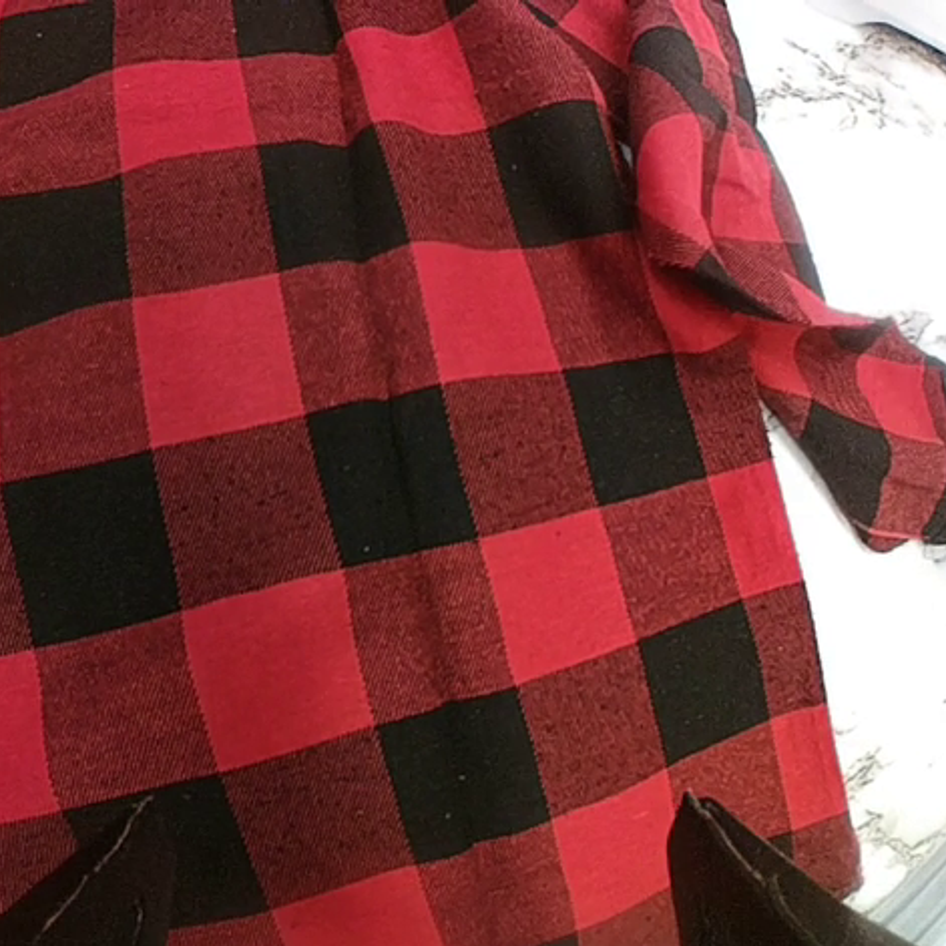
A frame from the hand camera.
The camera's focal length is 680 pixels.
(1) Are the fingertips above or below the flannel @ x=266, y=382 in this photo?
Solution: Below
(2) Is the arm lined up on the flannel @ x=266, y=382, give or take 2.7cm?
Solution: No
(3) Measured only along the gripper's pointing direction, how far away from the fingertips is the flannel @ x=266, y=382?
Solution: 10.1cm
